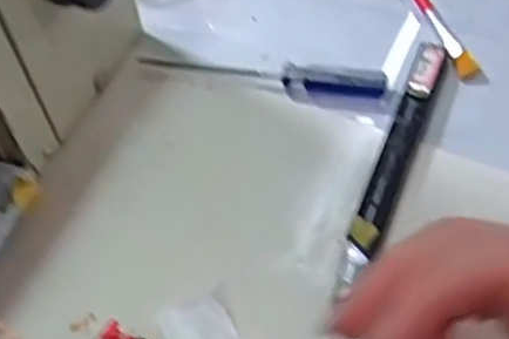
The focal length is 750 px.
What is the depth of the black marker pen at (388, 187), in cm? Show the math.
Edges: (438, 45), (338, 299)
Physical span across the line of sight ≈ 12.3 cm
Apparent span = √((438 - 338)² + (299 - 45)²) = 273 px
Depth = focal length × physical span / apparent span = 750 × 12.3 / 273 = 33.8 cm
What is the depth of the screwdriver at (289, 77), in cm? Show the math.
Edges: (140, 62), (387, 85)
Physical span across the line of sight ≈ 12.4 cm
Apparent span = √((387 - 140)² + (85 - 62)²) = 248 px
Depth = focal length × physical span / apparent span = 750 × 12.4 / 248 = 37.5 cm
